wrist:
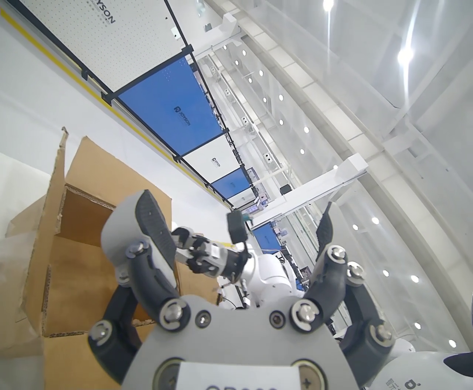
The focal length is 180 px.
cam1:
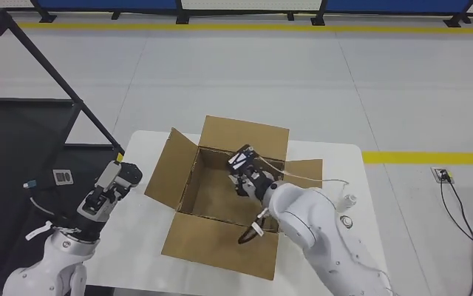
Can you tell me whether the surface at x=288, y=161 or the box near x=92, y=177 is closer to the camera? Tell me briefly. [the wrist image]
The box near x=92, y=177 is the nearer one.
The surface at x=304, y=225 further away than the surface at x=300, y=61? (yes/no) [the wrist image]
yes
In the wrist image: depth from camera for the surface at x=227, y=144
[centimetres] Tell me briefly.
Roughly 363 centimetres from the viewpoint.
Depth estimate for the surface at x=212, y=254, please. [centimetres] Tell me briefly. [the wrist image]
That's 35 centimetres.
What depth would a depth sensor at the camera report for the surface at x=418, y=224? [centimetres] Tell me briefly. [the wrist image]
433 centimetres.
